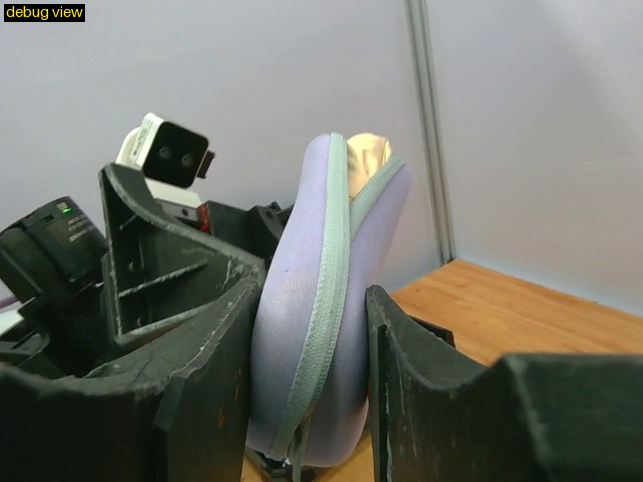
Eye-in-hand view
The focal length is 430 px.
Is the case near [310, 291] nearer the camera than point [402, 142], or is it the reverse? the case near [310, 291]
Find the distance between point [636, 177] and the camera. roughly 0.615 m
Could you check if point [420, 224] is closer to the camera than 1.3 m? yep
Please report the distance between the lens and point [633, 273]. roughly 0.664 m
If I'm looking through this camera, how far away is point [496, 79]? roughly 0.759 m
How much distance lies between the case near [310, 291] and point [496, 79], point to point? roughly 0.767 m
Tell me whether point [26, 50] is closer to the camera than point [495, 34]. yep
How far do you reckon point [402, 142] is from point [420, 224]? roughly 0.193 m
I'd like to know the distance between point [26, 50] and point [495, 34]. roughly 0.716 m
